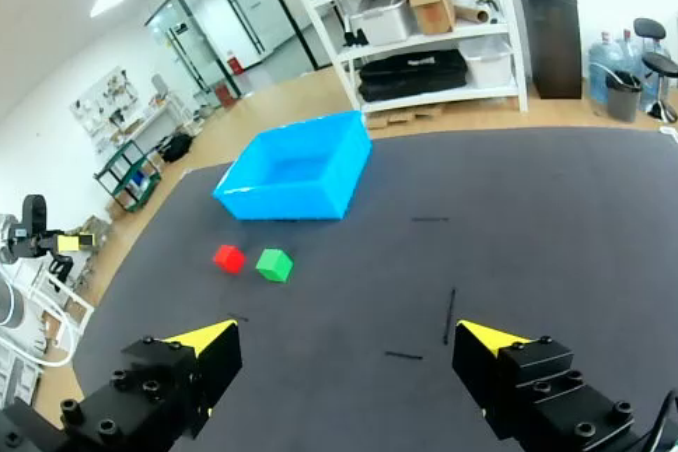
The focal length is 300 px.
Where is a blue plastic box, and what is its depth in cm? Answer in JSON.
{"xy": [297, 168], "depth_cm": 53.0}
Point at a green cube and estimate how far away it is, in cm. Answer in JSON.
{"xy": [273, 266], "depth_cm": 35.4}
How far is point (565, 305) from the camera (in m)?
0.216
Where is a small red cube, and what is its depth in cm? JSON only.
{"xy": [229, 260], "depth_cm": 40.4}
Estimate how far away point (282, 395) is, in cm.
26.4
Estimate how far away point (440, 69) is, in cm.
161.1
